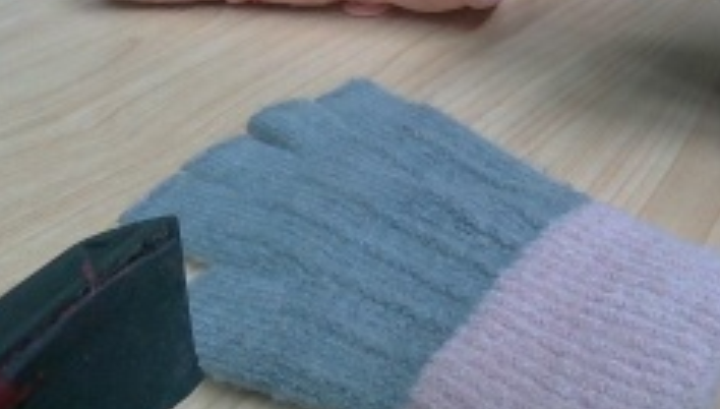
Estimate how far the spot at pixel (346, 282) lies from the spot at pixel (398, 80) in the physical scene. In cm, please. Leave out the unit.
11.5

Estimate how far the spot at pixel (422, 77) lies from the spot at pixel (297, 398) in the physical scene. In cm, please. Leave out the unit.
14.6

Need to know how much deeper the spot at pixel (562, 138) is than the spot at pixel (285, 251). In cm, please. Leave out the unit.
4.5

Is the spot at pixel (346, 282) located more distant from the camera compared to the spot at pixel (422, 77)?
nope

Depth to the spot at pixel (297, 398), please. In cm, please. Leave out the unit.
14.2

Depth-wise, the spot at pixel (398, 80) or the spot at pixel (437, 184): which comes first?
spot at pixel (437, 184)

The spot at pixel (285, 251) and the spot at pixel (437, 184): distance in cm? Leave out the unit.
4.6

